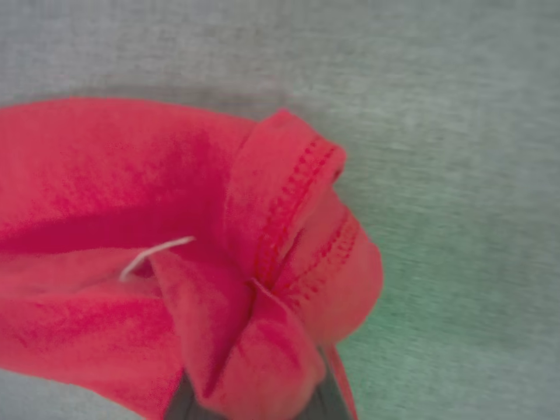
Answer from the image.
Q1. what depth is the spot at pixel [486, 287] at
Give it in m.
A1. 0.097

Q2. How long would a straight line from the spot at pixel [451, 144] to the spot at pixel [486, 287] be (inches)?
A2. 1.9

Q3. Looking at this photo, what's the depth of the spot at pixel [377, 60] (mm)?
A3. 91

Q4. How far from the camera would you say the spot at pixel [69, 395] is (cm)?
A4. 13.5

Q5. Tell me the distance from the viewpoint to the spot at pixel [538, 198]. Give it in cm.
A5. 9.3

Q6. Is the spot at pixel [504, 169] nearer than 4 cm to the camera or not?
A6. no

